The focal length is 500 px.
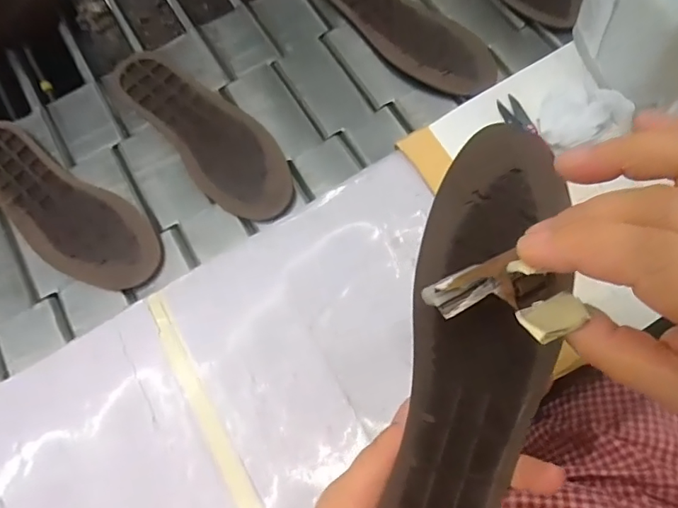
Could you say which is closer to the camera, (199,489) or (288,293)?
(199,489)

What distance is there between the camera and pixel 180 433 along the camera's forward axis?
1.351 feet

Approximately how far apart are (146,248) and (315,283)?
0.648ft

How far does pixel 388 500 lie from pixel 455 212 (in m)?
0.140

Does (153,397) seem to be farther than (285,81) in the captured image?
No

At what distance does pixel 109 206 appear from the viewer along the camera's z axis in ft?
1.847

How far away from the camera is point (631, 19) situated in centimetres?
37.4

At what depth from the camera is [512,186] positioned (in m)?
0.247

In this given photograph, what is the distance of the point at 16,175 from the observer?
0.597m

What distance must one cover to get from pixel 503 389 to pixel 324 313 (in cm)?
20.1

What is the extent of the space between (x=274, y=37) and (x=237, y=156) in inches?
6.59

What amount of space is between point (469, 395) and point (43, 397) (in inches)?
14.37

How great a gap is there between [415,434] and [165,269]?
36.2 cm

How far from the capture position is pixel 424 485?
0.233 metres

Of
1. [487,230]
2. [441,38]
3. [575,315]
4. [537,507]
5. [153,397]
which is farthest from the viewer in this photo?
[441,38]

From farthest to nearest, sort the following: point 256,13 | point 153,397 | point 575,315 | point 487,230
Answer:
point 256,13
point 153,397
point 487,230
point 575,315

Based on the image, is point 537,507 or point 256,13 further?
point 256,13

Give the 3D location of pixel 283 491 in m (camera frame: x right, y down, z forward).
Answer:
(-0.039, 0.178, 0.379)

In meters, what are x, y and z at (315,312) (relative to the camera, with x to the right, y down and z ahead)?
(-0.016, 0.049, 0.424)

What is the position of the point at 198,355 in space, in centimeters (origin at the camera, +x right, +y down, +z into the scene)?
(-10.9, 8.4, 43.4)

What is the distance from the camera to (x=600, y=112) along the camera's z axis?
41.6 centimetres

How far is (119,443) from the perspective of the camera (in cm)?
42.2

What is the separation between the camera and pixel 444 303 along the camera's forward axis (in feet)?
0.699
